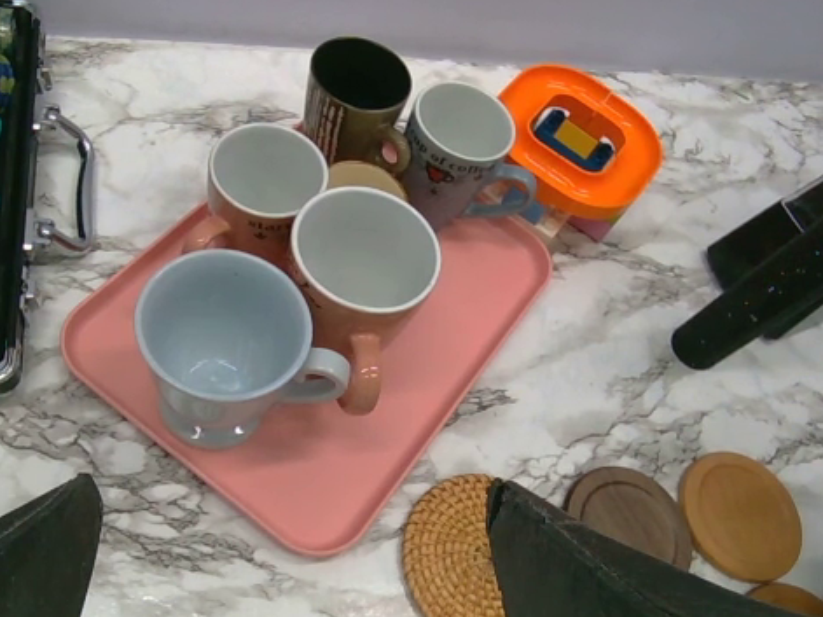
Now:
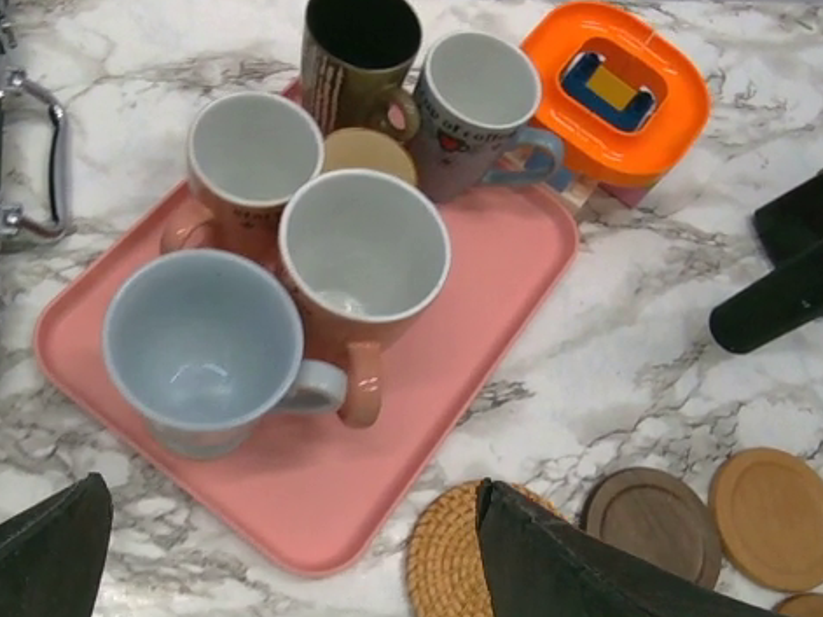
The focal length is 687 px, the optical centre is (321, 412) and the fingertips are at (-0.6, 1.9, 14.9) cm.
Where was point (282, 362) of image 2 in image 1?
[293, 347]
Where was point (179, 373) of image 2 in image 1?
[200, 356]
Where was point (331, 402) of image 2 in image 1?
[335, 387]
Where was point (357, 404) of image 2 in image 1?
[358, 391]
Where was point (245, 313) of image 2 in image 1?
[259, 306]
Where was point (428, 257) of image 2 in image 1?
[421, 261]
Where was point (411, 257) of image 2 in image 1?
[406, 262]
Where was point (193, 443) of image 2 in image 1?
[212, 425]
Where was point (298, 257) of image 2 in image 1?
[308, 258]
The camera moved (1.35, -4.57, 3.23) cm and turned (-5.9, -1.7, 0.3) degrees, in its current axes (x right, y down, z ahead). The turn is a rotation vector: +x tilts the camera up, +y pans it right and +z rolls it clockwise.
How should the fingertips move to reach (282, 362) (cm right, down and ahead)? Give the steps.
Same point in image 1: (293, 347)
Lens distortion: small
Corrected for the turn = (293, 347) rotated by (5.9, 1.7, -0.3) degrees = (313, 275)
Parallax in y = 275 - 362 = -87 px
Pixels from centre = 275 - 412 = -137 px
Depth = (focal length * move down - pixels from centre * move ahead) / parallax = (687 * (-4.57) - (-137) * 3.23) / (-87) = (-3139.59 - (-442.51)) / (-87) = -2697.08 / (-87) = 31.0 cm
Right of the camera = (x - centre x) * depth / focal length = (282 - 321) * 31.0 / 687 = -1.8 cm
Down from the camera = (y - centre y) * depth / focal length = (362 - 412) * 31.0 / 687 = -2.3 cm
Offset = (right, down, depth) - fingertips = (-1.8, -2.3, 31.0) - (-0.6, 1.9, 14.9) = (-1.2, -4.2, 16.1) cm
Would closing now pinch that exact spot? no
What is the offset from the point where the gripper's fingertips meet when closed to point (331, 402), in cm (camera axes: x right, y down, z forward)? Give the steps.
Same point in image 1: (335, 387)
Lens distortion: small
Corrected for the turn = (335, 387) rotated by (5.9, 1.7, -0.3) degrees = (355, 315)
Parallax in y = 315 - 402 = -87 px
Pixels from centre = 315 - 412 = -97 px
Depth = (focal length * move down - pixels from centre * move ahead) / parallax = (687 * (-4.57) - (-97) * 3.23) / (-87) = (-3139.59 - (-313.31)) / (-87) = -2826.28 / (-87) = 32.5 cm
Right of the camera = (x - centre x) * depth / focal length = (331 - 321) * 32.5 / 687 = 0.5 cm
Down from the camera = (y - centre y) * depth / focal length = (402 - 412) * 32.5 / 687 = -0.5 cm
Offset = (right, down, depth) - fingertips = (0.5, -0.5, 32.5) - (-0.6, 1.9, 14.9) = (1.1, -2.4, 17.6) cm
Would closing now pinch that exact spot? no
